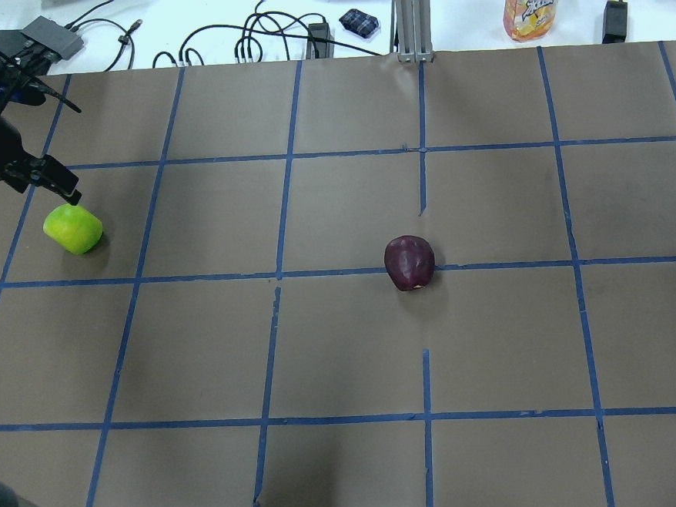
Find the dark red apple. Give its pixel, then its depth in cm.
(409, 260), 81.6 cm
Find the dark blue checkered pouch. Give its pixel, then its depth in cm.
(356, 21), 120.8 cm
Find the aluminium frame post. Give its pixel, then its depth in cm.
(414, 42), 102.3 cm
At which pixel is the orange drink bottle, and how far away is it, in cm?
(522, 20), 113.8 cm
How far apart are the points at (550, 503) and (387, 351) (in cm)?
31.3
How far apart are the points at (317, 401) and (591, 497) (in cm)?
40.8
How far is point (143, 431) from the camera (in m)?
0.799
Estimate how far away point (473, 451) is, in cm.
76.3
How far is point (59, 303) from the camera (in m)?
0.898
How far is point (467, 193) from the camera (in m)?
0.942
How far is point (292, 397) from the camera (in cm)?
80.5
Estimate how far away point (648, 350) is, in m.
0.807
